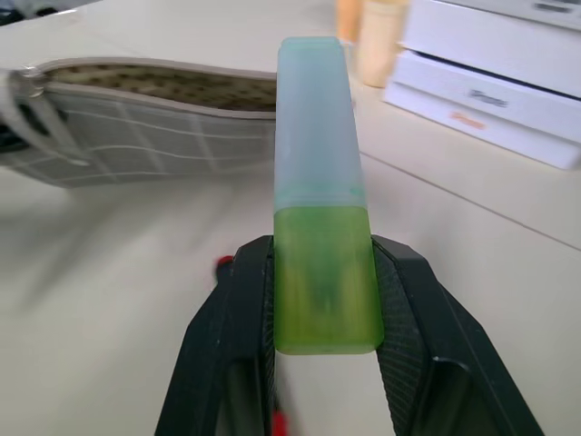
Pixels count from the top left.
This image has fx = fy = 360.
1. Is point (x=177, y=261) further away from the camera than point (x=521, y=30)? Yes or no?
no
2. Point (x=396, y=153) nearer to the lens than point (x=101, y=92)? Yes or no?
no
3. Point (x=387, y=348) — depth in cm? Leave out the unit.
7.5
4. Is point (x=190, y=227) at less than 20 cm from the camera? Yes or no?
no
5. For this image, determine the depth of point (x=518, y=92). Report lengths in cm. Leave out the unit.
28.7
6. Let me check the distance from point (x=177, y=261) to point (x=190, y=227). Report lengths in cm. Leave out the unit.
2.9
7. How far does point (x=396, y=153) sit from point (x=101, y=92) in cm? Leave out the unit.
23.4
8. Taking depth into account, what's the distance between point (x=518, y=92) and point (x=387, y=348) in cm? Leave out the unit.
29.8
